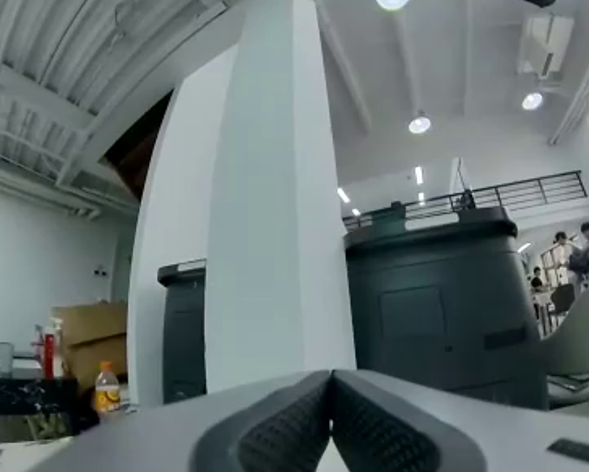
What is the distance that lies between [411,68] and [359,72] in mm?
1161

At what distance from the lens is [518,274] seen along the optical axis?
1.513ft

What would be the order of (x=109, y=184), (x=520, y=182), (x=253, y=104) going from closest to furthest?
1. (x=253, y=104)
2. (x=109, y=184)
3. (x=520, y=182)

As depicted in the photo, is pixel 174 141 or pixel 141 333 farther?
pixel 174 141

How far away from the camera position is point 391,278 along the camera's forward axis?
22.33 inches

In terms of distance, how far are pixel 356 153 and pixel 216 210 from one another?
262.04 inches

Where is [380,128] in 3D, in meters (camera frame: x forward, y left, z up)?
(6.202, -2.293, 2.986)

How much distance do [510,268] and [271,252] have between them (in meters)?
0.58

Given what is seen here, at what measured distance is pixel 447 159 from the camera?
17.596 feet

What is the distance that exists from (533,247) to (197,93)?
7.67 metres

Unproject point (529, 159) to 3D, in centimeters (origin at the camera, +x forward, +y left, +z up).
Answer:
(431.7, -568.4, 202.0)

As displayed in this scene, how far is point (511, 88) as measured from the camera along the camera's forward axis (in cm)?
405.5

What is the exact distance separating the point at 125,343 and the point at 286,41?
161.6 cm

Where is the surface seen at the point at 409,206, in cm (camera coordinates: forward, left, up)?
(592.4, -297.8, 79.7)

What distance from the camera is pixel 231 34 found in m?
1.23

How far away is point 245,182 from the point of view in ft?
1.54

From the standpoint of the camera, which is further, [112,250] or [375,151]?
[375,151]

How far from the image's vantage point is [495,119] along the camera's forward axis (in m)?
4.80

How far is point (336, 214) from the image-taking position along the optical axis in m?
0.57

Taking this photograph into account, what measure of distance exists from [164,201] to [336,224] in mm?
1041

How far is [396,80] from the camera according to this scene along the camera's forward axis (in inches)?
194.36

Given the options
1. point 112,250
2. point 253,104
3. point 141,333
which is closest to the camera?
point 253,104
